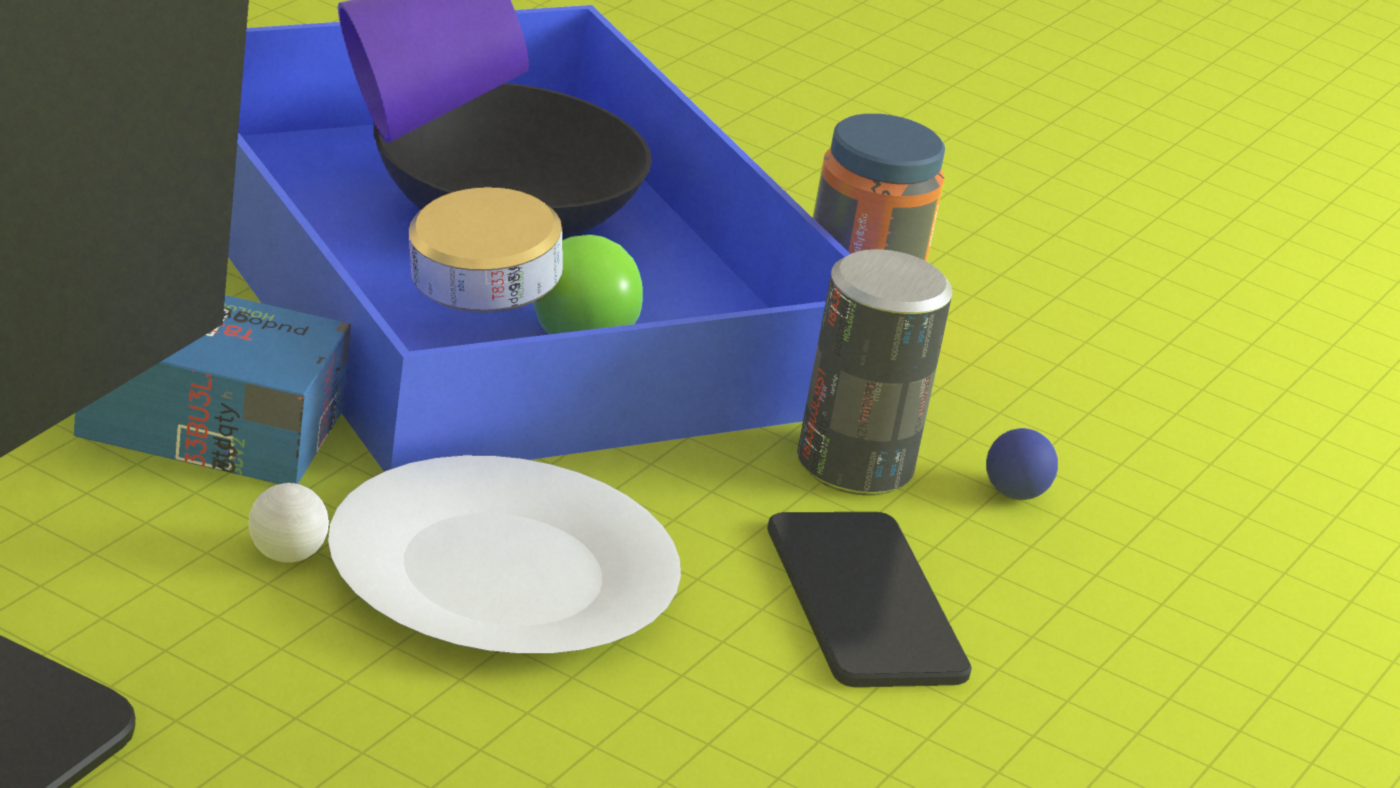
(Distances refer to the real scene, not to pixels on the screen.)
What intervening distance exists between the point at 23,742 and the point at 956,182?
34.43 inches

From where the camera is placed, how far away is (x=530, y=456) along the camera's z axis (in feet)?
5.551

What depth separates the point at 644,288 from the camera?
6.152ft

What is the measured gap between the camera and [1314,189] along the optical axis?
7.050 feet

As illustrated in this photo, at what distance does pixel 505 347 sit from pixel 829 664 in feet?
0.807

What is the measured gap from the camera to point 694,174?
194.0cm

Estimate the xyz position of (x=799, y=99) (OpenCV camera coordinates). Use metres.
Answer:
(0.069, -0.203, 2.152)

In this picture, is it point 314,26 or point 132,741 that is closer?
point 132,741

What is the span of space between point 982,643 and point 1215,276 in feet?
1.612

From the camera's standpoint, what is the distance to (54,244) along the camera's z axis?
1.373 metres

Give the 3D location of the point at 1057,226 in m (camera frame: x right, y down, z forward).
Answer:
(0.233, -0.109, 2.039)

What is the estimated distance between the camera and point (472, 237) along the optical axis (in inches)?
67.95

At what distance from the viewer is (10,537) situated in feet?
5.108

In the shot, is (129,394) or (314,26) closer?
(129,394)

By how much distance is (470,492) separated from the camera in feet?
5.374

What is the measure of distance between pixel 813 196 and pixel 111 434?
0.562m

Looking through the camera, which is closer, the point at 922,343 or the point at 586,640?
the point at 586,640
